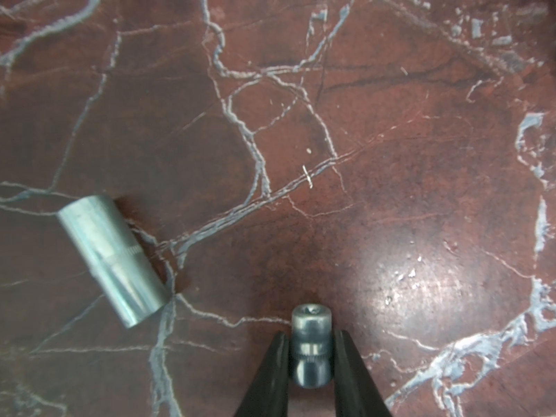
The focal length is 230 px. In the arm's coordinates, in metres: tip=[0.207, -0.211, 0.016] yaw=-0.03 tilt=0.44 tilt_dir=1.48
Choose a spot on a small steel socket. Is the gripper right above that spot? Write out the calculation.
Small steel socket: at (310, 347)
Going straight down, the gripper lands at: (310, 339)
Gap right in the picture ≈ 0.000 m
Gap up in the picture ≈ 0.002 m
Picture right, in the arm's axes = (cos(yaw), sin(yaw)) = (cos(-0.03), sin(-0.03)) = (1.000, -0.030)
Picture up, in the arm's axes = (-sin(yaw), cos(yaw)) = (0.030, 1.000)
Move = gap right * picture right + gap up * picture up = 0.000 * (1.000, -0.030) + 0.002 * (0.030, 1.000) = (0.000, 0.002) m
Goal = tip + move = (0.207, -0.211) + (0.000, 0.002) = (0.207, -0.209) m
Distance to move = sqrt(0.000^2 + 0.002^2) = 0.002 m
Lined up (within 0.02 m)? 0.002 < 0.02, so yes
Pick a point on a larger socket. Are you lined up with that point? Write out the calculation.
Larger socket: at (112, 260)
Going straight down, the gripper lands at: (310, 339)
Gap right in the picture ≈ -0.074 m
Gap up in the picture ≈ 0.033 m
Picture right, in the arm's axes = (cos(yaw), sin(yaw)) = (cos(-0.03), sin(-0.03)) = (1.000, -0.030)
Picture up, in the arm's axes = (-sin(yaw), cos(yaw)) = (0.030, 1.000)
Move = gap right * picture right + gap up * picture up = -0.074 * (1.000, -0.030) + 0.033 * (0.030, 1.000) = (-0.073, 0.035) m
Goal = tip + move = (0.207, -0.211) + (-0.073, 0.035) = (0.134, -0.176) m
Distance to move = sqrt((-0.073)^2 + 0.035^2) = 0.081 m
Lined up (within 0.02 m)? 0.081 >= 0.02, so no
